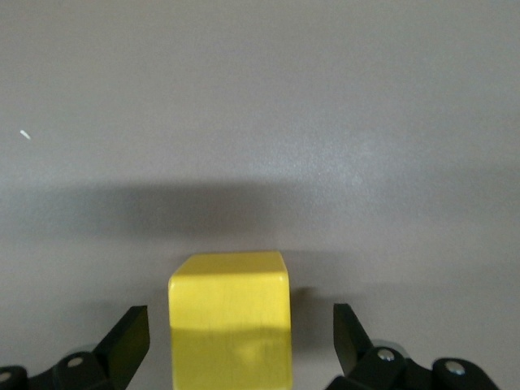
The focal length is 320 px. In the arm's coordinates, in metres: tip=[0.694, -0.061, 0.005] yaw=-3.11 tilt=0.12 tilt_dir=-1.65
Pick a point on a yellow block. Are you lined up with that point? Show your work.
Yellow block: at (230, 312)
Where the gripper would land: (241, 310)
Error right in the picture ≈ -0.003 m
Error up in the picture ≈ 0.013 m
Picture right, in the arm's axes = (cos(yaw), sin(yaw)) = (cos(-3.11), sin(-3.11)) = (-1.000, -0.032)
Picture up, in the arm's axes = (-sin(yaw), cos(yaw)) = (0.032, -1.000)
Move = error right · picture right + error up · picture up = -0.003 · (-1.000, -0.032) + 0.013 · (0.032, -1.000) = (0.003, -0.013) m
Goal = tip + move = (0.694, -0.061) + (0.003, -0.013) = (0.697, -0.074) m
Length of the move = √(0.003² + (-0.013)²) = 0.013 m
Lined up (within 0.02 m)? 0.013 < 0.02, so yes
